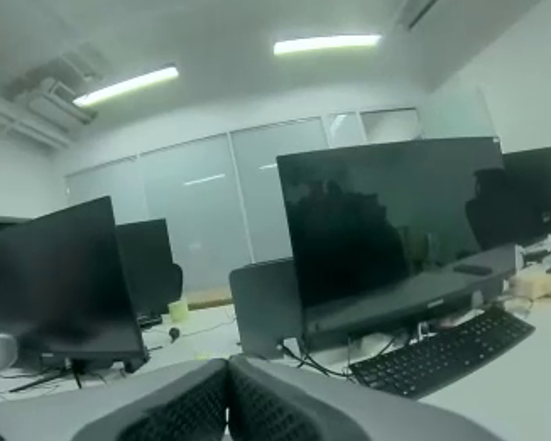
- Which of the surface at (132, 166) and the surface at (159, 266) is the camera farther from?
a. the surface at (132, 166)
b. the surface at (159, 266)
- a
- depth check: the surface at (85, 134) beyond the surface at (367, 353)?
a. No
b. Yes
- b
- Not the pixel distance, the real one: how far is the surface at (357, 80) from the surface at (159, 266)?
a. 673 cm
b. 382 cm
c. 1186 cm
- b
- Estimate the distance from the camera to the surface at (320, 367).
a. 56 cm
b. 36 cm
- a
